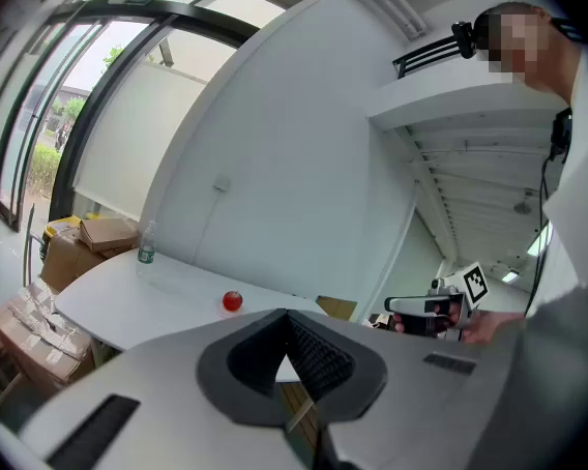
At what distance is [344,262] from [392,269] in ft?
5.15

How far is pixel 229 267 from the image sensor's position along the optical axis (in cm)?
91.7

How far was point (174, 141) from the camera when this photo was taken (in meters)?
0.63

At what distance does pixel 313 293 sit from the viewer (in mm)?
1257

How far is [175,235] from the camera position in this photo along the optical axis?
0.74 m

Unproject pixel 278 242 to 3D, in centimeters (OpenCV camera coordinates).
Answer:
(-10.0, 5.2, 103.8)

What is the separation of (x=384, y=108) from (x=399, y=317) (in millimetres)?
1684

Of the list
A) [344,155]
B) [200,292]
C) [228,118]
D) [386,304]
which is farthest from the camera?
[344,155]

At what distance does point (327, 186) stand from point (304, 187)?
0.645 feet

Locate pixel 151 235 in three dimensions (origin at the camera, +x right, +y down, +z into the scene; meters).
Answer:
(-0.532, 0.000, 0.459)

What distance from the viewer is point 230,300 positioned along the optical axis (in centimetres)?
55.0

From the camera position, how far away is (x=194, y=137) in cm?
69.0

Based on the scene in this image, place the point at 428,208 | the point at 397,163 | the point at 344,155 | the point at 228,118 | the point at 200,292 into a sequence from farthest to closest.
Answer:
the point at 428,208, the point at 397,163, the point at 344,155, the point at 228,118, the point at 200,292

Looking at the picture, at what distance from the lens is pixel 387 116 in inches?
42.48

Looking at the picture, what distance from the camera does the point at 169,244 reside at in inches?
28.80

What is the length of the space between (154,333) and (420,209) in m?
3.31

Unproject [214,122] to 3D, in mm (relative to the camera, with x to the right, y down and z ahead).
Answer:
(-446, -649, 722)

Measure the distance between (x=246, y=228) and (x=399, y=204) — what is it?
5.574 feet

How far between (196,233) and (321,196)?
86.9cm

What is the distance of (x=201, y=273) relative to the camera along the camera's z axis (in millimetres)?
715

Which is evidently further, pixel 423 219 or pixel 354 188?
pixel 423 219

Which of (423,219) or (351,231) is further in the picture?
(423,219)

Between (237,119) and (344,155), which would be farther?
(344,155)
